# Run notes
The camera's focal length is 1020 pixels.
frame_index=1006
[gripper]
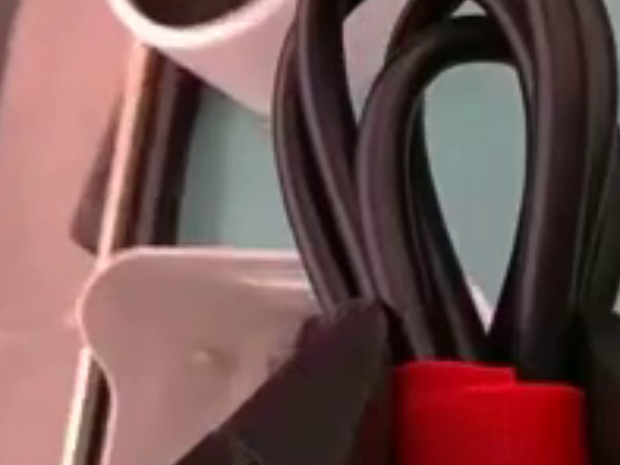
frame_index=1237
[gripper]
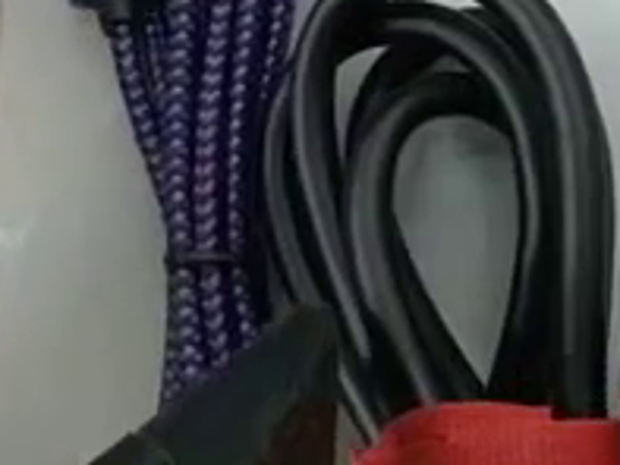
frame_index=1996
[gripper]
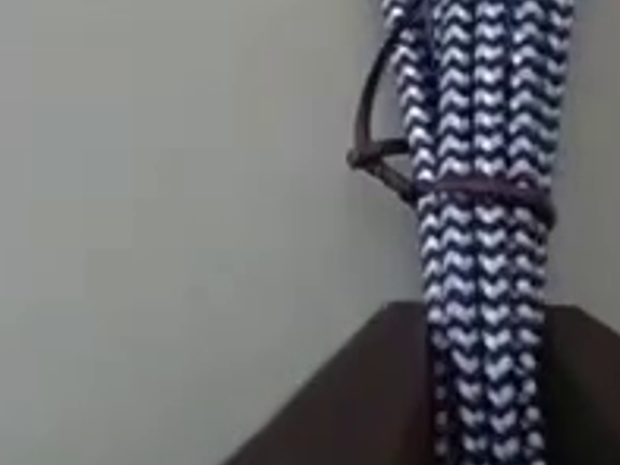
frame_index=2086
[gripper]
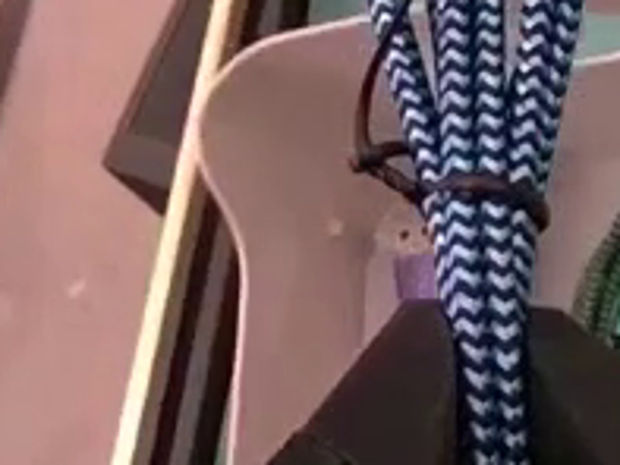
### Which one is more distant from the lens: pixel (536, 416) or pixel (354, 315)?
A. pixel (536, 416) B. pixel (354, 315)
B.

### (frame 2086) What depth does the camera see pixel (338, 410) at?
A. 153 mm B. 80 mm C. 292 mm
B.

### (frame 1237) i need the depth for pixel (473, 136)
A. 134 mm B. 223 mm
A.

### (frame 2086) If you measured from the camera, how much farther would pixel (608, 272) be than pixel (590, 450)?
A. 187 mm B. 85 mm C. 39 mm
A.

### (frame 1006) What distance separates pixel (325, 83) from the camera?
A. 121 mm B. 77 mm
A.

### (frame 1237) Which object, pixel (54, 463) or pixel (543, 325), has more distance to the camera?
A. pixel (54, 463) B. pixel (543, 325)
A.

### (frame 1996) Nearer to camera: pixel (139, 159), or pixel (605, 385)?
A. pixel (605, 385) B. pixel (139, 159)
A.

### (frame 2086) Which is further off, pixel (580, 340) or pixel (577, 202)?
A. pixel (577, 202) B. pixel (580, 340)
A.

